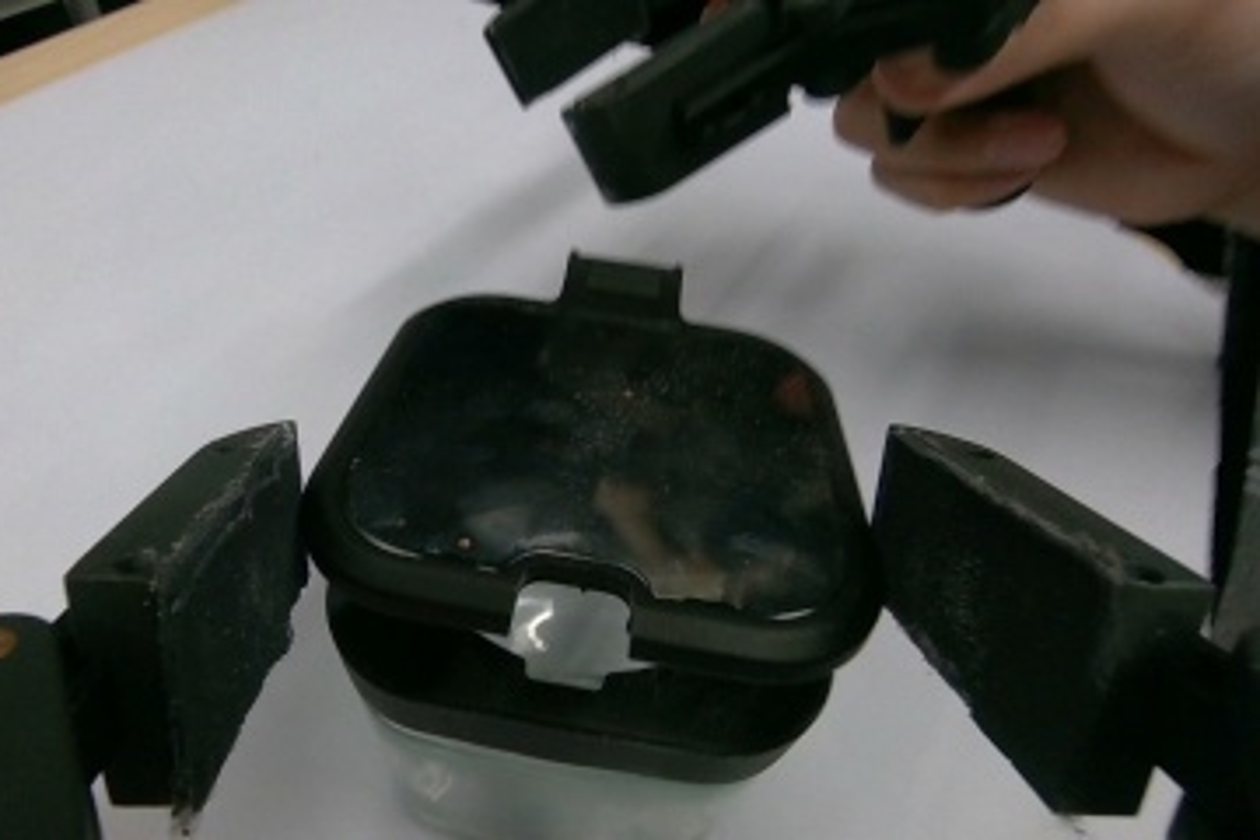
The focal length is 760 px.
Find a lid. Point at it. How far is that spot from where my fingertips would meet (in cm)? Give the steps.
Where the fingertips would meet: at (586, 470), depth: about 11.4 cm
Lid: at (586, 446), depth: about 12.2 cm
Forward = object depth - fingertip depth = 12.2 - 11.4 = 0.8 cm
Right of the fingertips: about 0.1 cm
Down from the fingertips: about -0.3 cm
Distance = sqrt(forward^2 + right^2 + down^2) = sqrt(0.8^2 + 0.1^2 + (-0.3)^2) = 0.9 cm
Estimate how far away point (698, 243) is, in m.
0.30
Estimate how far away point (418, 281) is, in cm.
28.5
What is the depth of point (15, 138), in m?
0.35
